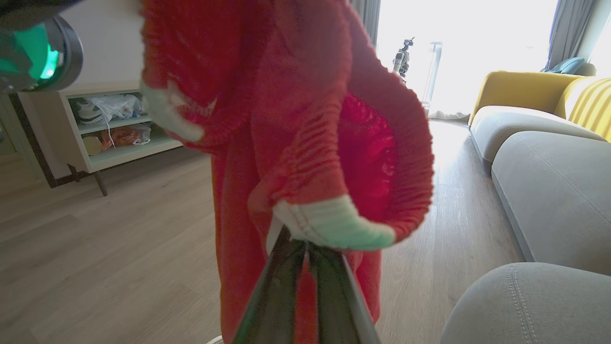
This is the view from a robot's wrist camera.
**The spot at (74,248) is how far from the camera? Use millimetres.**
The distance between the lens and the spot at (74,248) is 896 mm.

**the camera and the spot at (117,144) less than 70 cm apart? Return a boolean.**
false

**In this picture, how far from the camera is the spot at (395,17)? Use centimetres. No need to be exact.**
Measured from the camera, the spot at (395,17) is 350 cm away.

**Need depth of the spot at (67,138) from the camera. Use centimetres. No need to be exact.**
Looking through the camera, the spot at (67,138) is about 118 cm away.

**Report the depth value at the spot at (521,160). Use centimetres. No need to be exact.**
The distance from the camera to the spot at (521,160) is 107 cm.

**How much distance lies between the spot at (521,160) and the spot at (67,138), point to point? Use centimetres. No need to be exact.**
The distance separating the spot at (521,160) and the spot at (67,138) is roughly 219 cm.

